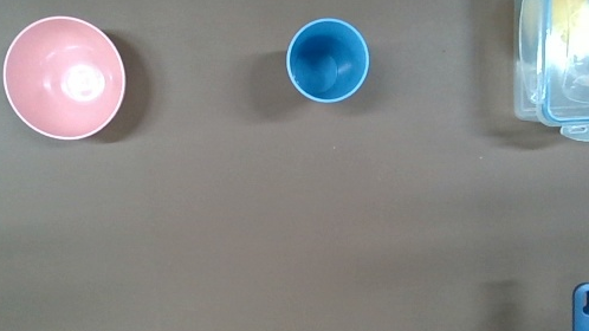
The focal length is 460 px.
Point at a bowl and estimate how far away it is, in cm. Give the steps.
Pixel: (63, 66)
Endpoints: (64, 17), (64, 138)
Span in pixels = 138 − 17 = 121 px
Physical span ≈ 13.7 cm
Depth = focal length × physical span ÷ span in pixels = 460 × 13.7 ÷ 121 = 52.1 cm
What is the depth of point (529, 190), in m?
0.59
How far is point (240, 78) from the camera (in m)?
0.57
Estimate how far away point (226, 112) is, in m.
0.57
